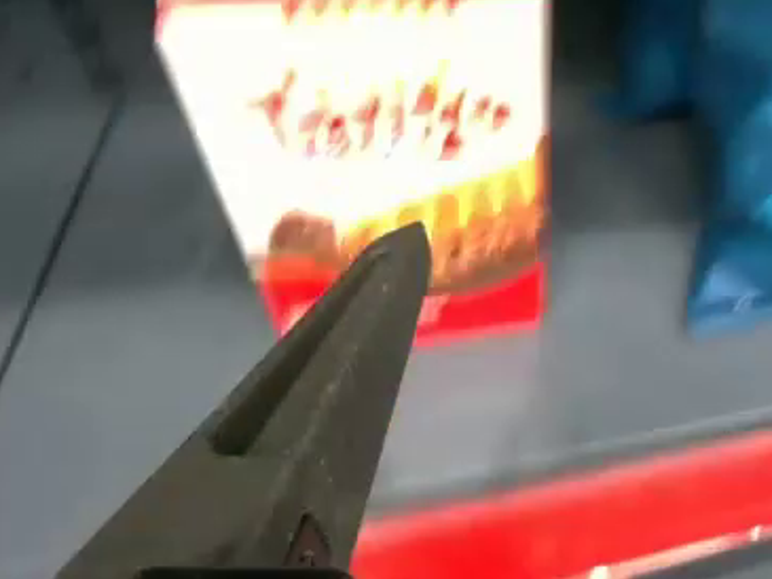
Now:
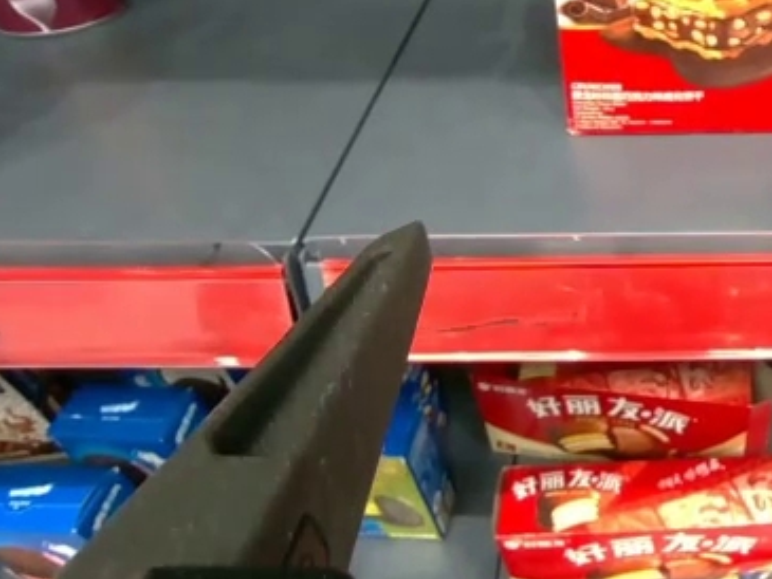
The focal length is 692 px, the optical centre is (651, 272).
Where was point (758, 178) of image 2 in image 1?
[513, 388]
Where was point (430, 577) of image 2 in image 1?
out of view
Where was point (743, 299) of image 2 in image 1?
[513, 544]
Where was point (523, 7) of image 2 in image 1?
hidden
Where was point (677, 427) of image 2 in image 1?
hidden
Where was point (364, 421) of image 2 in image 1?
on the gripper
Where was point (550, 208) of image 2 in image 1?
hidden
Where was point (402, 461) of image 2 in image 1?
out of view
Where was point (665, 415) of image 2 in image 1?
hidden
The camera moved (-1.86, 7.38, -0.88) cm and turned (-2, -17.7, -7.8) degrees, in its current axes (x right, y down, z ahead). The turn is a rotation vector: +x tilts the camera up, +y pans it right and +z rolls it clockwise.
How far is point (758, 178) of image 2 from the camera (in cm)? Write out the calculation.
In image 1: (513, 388)
Lens distortion: small
Without the rotation = (513, 388) rotated by (2, 17.7, 7.8) degrees = (716, 357)
Disparity in y = 357 - 178 = 179 px
Pixels from centre = 357 - 272 = 85 px
Depth = (focal length * move down - pixels from centre * move ahead) / disparity = (692 * 7.38 - 85 * (-0.88)) / 179 = (5106.96 - (-74.8)) / 179 = 5181.76 / 179 = 28.9 cm
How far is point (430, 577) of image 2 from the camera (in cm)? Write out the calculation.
In image 1: out of view, so can't triangulate
Depth ~ 58.2 cm
